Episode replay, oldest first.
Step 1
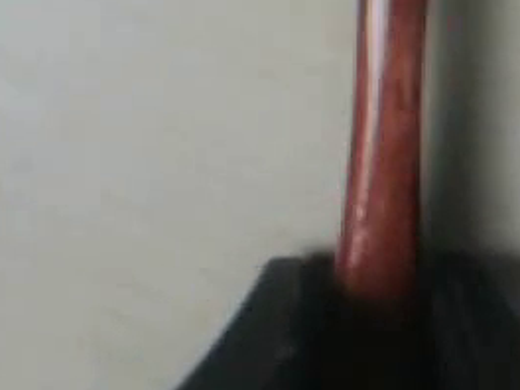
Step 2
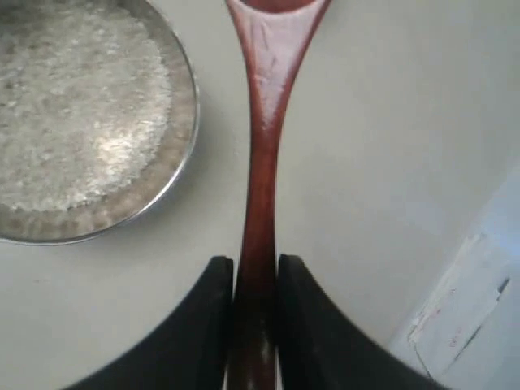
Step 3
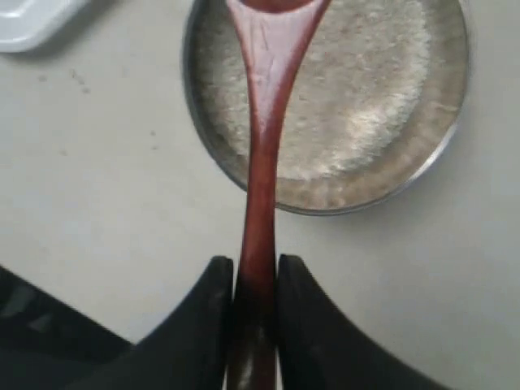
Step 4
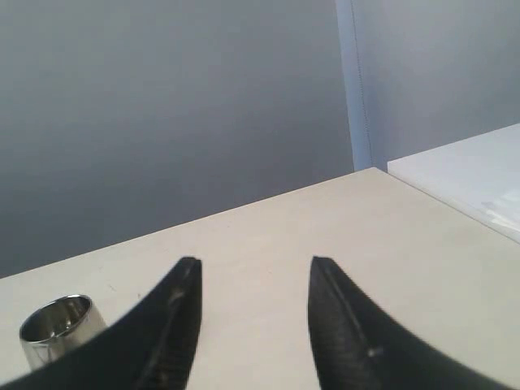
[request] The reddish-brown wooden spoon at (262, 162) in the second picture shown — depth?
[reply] 4.0 inches
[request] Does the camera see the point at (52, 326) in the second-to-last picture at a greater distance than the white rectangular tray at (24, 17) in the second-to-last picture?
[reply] yes
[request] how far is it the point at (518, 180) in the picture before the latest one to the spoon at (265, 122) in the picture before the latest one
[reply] 10.8 inches
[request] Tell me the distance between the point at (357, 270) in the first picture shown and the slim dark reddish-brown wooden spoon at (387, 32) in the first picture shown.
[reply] 1.0 inches
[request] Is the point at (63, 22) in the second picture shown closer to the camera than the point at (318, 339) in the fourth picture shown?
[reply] no
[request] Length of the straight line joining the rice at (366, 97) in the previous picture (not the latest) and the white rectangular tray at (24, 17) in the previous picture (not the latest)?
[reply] 7.1 inches
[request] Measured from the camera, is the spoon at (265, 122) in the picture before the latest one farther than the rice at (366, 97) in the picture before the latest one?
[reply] no
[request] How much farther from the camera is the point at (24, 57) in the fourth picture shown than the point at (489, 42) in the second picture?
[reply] 11.5 inches
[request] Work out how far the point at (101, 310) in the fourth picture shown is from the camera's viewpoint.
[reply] 20.0 inches
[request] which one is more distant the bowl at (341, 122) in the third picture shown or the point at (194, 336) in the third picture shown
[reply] the bowl at (341, 122) in the third picture shown
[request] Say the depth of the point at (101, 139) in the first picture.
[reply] 4.8 inches
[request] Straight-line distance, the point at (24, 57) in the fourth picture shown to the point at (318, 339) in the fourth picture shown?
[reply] 32.8 inches
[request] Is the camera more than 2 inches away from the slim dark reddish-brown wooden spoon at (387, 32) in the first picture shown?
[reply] yes
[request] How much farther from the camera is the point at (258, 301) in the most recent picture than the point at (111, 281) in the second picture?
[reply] 6.1 inches
